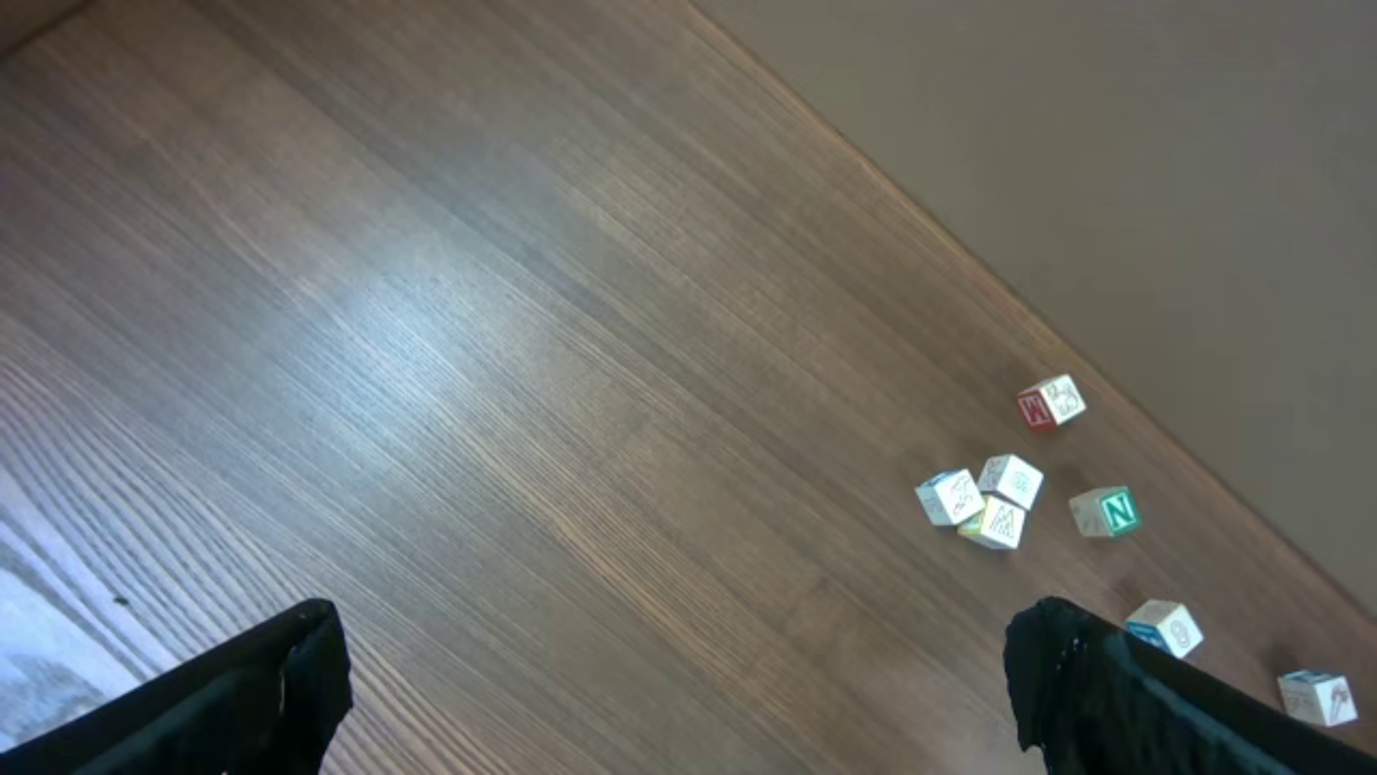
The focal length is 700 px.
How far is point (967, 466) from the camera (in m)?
0.529
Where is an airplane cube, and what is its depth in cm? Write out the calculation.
Location: (1012, 476)
Endpoints: (984, 467), (1037, 490)
Size in the image = sqrt((1037 - 984)**2 + (490 - 467)**2) = 58 px
Physical size ~ 4.1 cm
Depth = focal length * physical size / size in the image = 700 * 4.1 / 58 = 49.5 cm
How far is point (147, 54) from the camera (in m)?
0.472
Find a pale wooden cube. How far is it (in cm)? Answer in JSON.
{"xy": [1158, 623], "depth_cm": 50.5}
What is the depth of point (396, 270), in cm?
47.4
